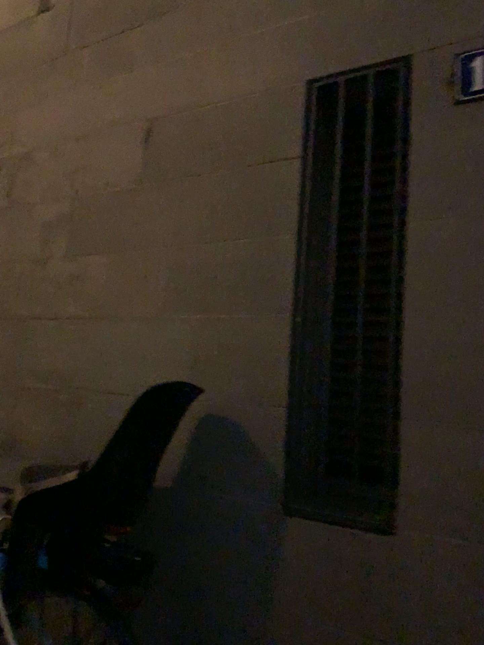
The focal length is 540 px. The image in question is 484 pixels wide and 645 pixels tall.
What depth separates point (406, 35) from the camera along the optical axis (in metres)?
1.68

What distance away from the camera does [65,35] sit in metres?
2.57

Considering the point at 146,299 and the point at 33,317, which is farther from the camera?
the point at 33,317

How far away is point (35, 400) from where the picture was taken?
2.29 meters

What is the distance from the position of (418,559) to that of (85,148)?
2.04m

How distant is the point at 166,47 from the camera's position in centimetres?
221

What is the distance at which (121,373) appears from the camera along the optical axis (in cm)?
208

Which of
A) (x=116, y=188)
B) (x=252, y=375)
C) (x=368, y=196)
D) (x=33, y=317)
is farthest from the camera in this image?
(x=33, y=317)

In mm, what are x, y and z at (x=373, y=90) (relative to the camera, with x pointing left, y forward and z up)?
(-474, 1933, 806)

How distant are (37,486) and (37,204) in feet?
4.33

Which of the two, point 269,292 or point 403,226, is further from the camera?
point 269,292

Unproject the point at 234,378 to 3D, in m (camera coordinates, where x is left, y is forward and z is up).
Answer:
(0.02, 1.81, -0.21)

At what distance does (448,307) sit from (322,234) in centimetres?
61

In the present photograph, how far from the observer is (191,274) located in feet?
6.46

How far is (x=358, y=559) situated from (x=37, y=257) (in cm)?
182

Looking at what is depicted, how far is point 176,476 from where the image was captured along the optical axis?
1858 millimetres

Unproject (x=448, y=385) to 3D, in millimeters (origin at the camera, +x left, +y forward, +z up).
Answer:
(-559, 1450, -188)

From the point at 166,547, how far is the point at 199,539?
0.46 feet

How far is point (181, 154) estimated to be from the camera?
6.85ft

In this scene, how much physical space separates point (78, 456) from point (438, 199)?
5.26 ft

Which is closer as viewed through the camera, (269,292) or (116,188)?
(269,292)

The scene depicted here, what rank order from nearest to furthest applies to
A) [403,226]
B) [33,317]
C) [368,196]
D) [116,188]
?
[403,226], [368,196], [116,188], [33,317]

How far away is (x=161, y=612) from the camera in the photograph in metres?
1.79
